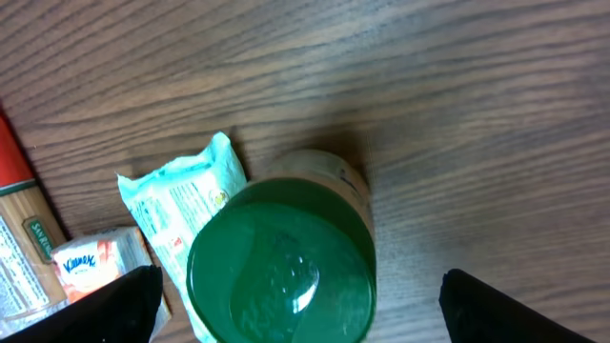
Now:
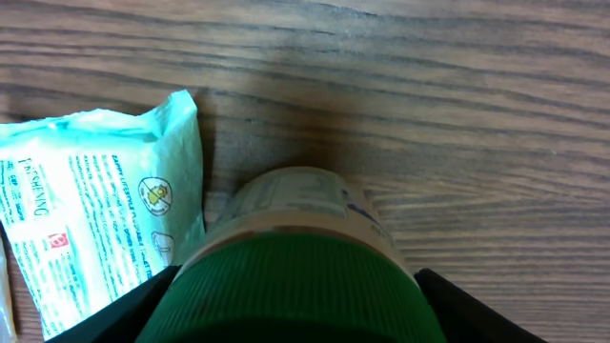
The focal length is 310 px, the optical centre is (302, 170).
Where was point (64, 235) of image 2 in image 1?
[178, 238]
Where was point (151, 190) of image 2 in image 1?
[216, 197]
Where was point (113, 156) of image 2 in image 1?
[191, 183]
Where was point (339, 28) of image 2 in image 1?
[303, 60]
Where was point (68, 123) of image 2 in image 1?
[164, 171]
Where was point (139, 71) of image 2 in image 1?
[194, 128]
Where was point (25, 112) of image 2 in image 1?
[141, 172]
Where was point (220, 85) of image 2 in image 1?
[242, 121]
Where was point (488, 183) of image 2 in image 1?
[450, 132]
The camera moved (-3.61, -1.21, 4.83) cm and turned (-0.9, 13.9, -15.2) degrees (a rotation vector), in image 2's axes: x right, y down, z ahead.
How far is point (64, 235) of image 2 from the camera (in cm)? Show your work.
Match in image 1: (178, 238)
Lens distortion: small
Without the rotation = (178, 238) rotated by (0.9, -13.9, 15.2) degrees = (65, 192)
Parallax in y = 192 - 235 = -43 px
Pixels from centre = 192 - 170 = 22 px
Depth = (focal length * move down - pixels from centre * move ahead) / parallax = (310 * (-1.21) - 22 * 4.83) / (-43) = (-375.1 - 106.26) / (-43) = -481.36 / (-43) = 11.2 cm
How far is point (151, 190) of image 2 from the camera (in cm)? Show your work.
Match in image 1: (216, 197)
Lens distortion: small
Without the rotation = (216, 197) rotated by (0.9, -13.9, 15.2) degrees = (124, 158)
Parallax in y = 158 - 190 = -32 px
Pixels from centre = 158 - 170 = -12 px
Depth = (focal length * move down - pixels from centre * move ahead) / parallax = (310 * (-1.21) - (-12) * 4.83) / (-32) = (-375.1 - (-57.96)) / (-32) = -317.14 / (-32) = 9.9 cm
